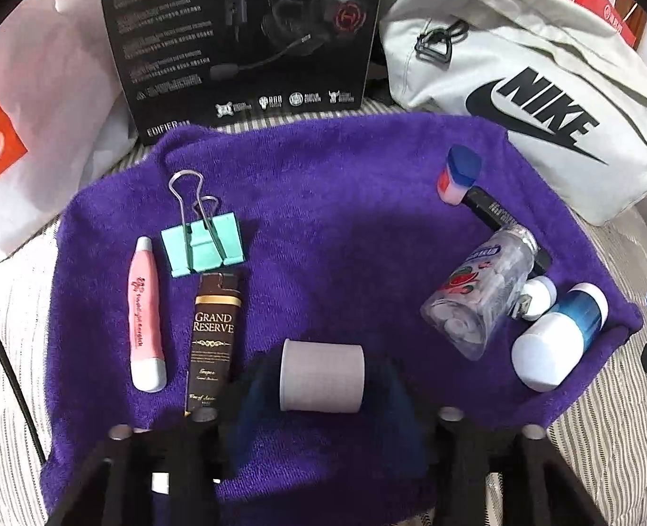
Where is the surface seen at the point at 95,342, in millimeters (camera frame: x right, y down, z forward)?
(-119, 38, 113)

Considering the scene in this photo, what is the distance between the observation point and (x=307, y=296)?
147 millimetres

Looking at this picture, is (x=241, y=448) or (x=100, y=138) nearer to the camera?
(x=241, y=448)

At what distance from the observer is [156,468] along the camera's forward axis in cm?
5.8

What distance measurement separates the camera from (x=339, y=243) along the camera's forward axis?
16.4 cm

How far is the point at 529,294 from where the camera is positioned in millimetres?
132

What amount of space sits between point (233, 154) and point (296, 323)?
109 millimetres

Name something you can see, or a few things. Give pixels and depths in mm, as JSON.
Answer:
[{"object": "purple towel", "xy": [331, 201], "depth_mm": 180}, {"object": "white roll", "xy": [322, 375], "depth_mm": 100}]

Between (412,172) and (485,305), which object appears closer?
(485,305)

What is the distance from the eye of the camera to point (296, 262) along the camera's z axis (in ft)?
0.51

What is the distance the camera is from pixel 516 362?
12.4 centimetres

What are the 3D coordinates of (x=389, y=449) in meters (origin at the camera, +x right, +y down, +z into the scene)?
(0.030, 0.083, 0.109)

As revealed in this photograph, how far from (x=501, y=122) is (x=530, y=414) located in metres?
0.23

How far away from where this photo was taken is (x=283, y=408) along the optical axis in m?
0.10

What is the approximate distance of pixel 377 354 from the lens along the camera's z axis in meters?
0.13

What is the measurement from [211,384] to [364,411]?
0.07m

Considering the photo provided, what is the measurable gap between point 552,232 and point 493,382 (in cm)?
12.7

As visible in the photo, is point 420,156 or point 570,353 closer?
point 570,353
